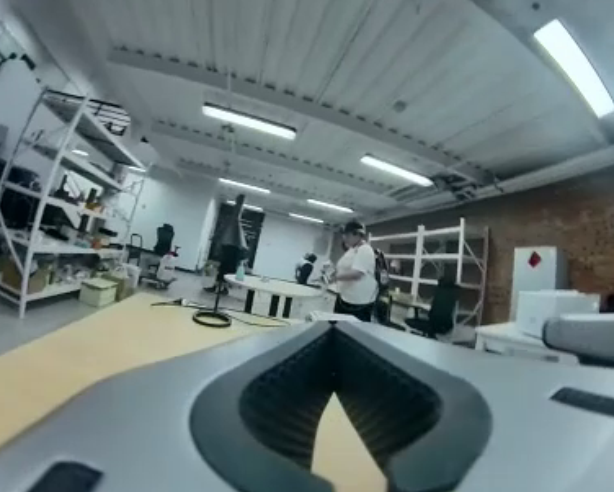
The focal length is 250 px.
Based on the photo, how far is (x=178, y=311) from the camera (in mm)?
935

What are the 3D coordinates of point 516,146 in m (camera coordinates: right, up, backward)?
(2.802, 1.238, -2.445)

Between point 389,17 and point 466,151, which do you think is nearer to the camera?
point 389,17

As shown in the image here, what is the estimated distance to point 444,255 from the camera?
362.3cm

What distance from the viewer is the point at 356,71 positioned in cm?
203.3

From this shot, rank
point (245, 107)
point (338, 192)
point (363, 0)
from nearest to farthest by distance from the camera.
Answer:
point (363, 0) → point (245, 107) → point (338, 192)

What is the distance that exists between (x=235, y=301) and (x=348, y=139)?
3.74 metres

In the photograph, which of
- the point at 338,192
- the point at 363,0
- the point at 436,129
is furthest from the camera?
the point at 338,192

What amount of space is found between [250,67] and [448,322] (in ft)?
13.42

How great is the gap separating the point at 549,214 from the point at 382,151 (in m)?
2.67

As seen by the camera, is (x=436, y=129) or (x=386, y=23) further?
(x=436, y=129)

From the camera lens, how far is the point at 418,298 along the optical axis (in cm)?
424.0

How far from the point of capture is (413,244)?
15.148 ft

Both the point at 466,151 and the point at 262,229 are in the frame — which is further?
the point at 262,229

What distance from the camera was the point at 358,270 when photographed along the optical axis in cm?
252.0

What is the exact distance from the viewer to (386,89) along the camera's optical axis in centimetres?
218.2

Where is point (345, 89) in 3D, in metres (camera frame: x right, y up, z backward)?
(0.403, 1.721, -2.349)

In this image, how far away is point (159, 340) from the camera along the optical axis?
2.119 ft

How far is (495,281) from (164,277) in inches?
219.61

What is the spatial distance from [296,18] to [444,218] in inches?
167.14

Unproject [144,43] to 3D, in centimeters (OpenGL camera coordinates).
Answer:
(-196.1, 221.5, -201.2)

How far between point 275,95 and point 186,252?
400.2 centimetres

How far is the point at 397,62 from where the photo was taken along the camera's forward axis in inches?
70.51
